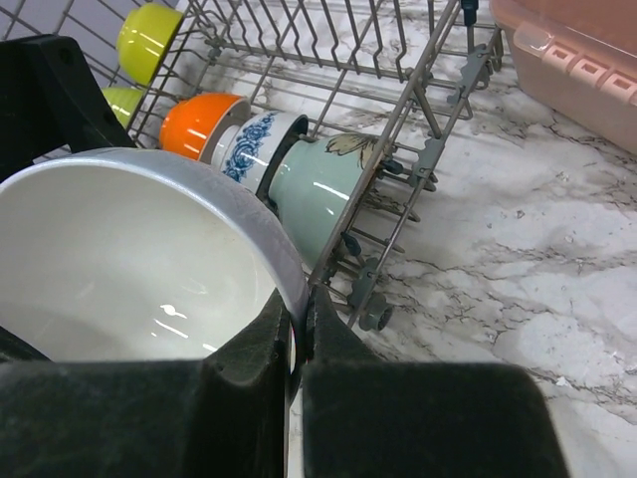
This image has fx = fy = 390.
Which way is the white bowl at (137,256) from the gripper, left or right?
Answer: left
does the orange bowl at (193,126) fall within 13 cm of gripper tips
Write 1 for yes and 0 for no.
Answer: 0
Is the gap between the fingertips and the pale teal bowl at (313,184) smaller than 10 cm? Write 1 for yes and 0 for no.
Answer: 0
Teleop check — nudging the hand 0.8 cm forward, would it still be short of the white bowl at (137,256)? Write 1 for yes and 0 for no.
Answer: 1
